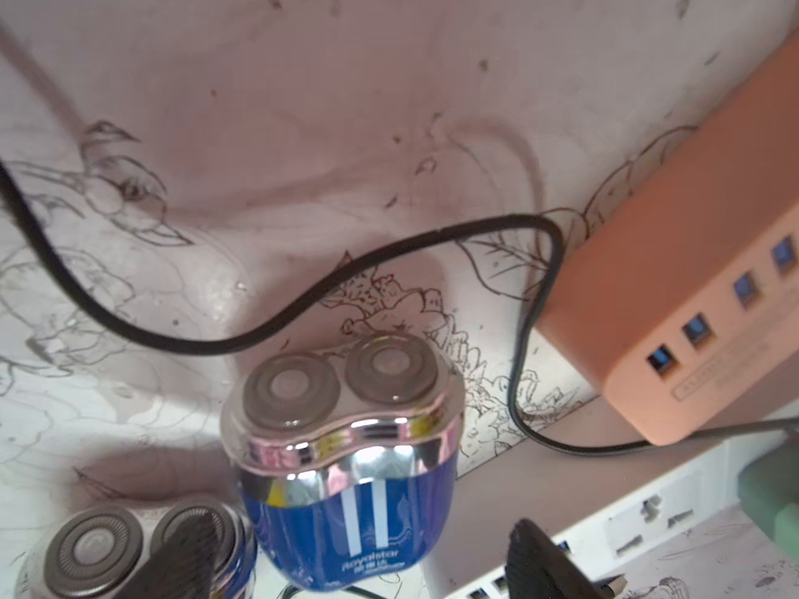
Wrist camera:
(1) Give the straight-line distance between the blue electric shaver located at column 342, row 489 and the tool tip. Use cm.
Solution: 1.4 centimeters
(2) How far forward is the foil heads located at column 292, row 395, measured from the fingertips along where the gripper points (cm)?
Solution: 1.0 centimeters
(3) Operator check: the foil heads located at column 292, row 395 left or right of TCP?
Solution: left
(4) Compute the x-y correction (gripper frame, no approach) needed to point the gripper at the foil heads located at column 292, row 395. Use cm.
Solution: 1.6 centimeters to the left / 3.2 centimeters up
